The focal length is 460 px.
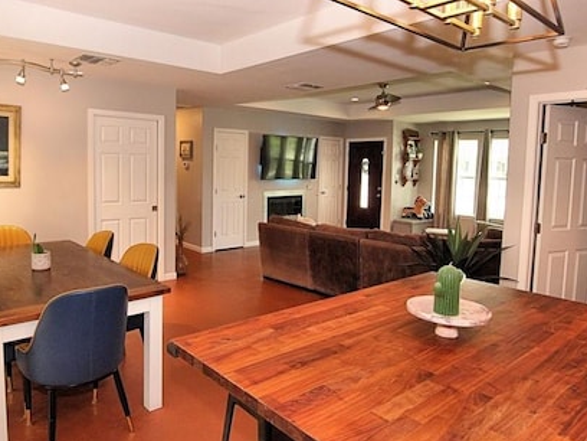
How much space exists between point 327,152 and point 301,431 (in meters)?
8.71

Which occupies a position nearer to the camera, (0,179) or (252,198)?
(0,179)

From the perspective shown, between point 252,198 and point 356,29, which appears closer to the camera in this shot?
point 356,29

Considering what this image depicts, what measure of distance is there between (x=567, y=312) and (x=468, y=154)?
749 cm

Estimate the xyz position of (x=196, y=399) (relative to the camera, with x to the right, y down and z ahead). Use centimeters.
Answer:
(-62, 113, 293)

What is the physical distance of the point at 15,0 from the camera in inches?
124

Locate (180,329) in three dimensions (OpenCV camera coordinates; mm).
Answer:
(-1014, 963, 4085)

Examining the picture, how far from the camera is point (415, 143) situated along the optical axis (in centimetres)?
935

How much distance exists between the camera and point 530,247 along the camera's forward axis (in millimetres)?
3884

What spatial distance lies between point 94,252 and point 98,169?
5.41ft

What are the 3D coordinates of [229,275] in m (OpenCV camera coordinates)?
(-0.87, 0.73, 6.12)

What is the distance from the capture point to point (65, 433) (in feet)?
8.23

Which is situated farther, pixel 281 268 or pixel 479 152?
pixel 479 152

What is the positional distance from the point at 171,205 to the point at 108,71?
1.80m

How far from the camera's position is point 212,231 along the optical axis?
7.66 meters

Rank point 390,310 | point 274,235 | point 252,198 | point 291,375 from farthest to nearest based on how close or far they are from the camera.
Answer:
point 252,198
point 274,235
point 390,310
point 291,375

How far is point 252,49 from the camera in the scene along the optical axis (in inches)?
159

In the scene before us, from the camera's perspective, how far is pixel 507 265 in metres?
4.01

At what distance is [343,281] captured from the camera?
16.4 feet

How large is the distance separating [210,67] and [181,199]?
385 cm

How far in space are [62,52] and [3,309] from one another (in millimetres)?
2375

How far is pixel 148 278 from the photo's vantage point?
3.00 m

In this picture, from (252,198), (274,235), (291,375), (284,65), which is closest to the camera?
(291,375)
